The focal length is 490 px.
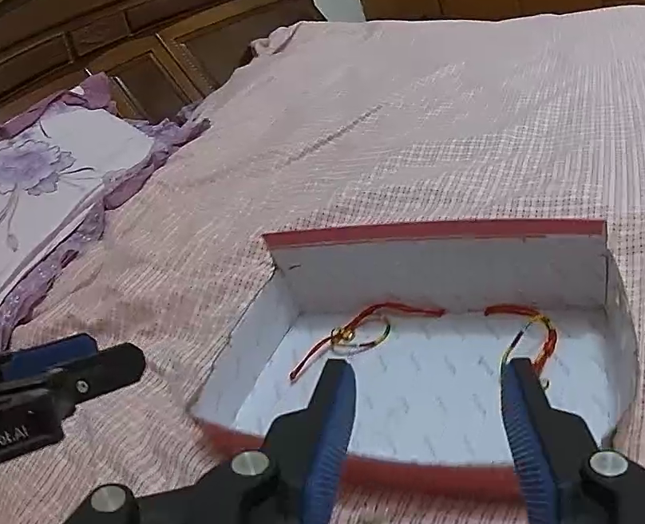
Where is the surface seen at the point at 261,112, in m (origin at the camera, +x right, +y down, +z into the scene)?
(-0.130, -0.296, 0.949)

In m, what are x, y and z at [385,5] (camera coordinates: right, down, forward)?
(0.258, -1.251, 2.146)

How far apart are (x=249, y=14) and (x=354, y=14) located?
3.043 feet

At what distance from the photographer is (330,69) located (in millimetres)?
1076

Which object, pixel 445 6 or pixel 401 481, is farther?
pixel 445 6

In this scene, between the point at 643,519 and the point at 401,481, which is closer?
the point at 643,519

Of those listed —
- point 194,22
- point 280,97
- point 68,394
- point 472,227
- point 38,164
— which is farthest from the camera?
point 194,22

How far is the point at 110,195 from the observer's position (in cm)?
75.0

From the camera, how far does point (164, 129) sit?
94.8 cm

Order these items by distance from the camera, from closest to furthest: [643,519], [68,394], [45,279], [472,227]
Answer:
[643,519]
[68,394]
[472,227]
[45,279]

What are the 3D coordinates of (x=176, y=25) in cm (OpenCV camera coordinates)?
(-44.5, -65.5, 123.7)

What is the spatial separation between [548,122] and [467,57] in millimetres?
408

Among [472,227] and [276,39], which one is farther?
[276,39]

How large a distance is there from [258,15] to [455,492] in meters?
1.580

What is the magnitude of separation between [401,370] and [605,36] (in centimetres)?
83.4

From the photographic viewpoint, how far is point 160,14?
1246 mm

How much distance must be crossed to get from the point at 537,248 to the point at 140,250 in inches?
20.95

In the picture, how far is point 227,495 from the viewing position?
7.1 cm

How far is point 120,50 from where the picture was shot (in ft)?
3.628

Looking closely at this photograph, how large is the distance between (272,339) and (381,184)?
0.252 meters

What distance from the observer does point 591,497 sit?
0.065 m

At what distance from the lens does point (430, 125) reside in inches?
27.12

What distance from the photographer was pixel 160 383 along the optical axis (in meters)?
0.438
